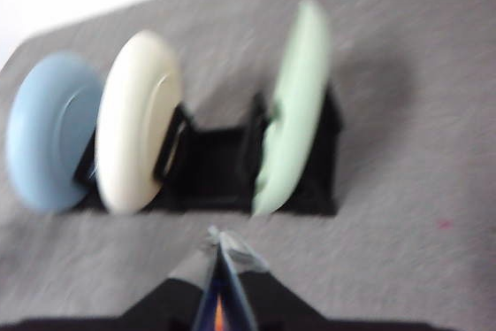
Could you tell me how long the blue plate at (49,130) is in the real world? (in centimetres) 18.8
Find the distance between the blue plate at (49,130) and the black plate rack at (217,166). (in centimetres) 19.5
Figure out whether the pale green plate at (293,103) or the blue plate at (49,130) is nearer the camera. pale green plate
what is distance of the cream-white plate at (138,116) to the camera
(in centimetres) 36.1
